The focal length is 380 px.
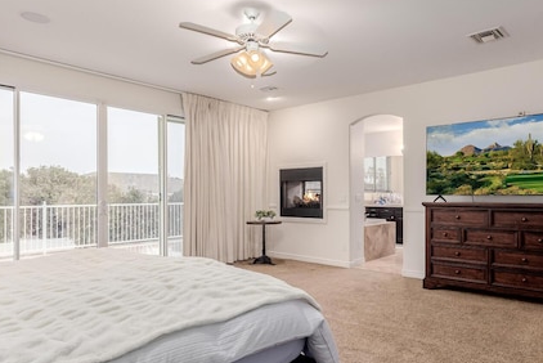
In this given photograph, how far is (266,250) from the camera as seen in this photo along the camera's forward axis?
6.75 meters

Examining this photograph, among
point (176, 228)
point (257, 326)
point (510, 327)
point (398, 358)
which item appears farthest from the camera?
point (176, 228)

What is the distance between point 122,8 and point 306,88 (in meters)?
2.74

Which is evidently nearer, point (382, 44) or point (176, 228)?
point (382, 44)

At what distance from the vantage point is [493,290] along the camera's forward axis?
3872 millimetres

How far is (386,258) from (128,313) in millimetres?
5822

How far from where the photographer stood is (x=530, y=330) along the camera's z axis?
9.60 ft

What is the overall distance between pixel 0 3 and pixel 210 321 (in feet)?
10.6

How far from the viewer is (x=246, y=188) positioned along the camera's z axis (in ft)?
21.1

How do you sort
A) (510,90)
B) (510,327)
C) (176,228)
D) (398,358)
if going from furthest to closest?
(176,228), (510,90), (510,327), (398,358)

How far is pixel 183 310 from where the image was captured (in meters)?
1.37

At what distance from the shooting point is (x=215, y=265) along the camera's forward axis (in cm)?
215

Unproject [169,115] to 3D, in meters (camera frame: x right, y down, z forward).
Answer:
(-1.47, -0.96, 5.67)

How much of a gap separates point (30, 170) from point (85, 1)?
2333 millimetres

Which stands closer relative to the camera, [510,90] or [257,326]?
[257,326]

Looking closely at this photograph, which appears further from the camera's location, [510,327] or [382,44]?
[382,44]

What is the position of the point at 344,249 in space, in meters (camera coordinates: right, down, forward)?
(1.15, 1.06, 5.81)

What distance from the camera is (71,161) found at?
4845mm

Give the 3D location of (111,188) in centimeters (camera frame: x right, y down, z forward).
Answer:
(-211, 10, 517)

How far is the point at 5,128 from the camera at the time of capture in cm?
437

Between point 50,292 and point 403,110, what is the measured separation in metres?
4.72

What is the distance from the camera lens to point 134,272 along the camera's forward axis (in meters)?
2.04

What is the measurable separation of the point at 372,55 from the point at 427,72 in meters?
1.00
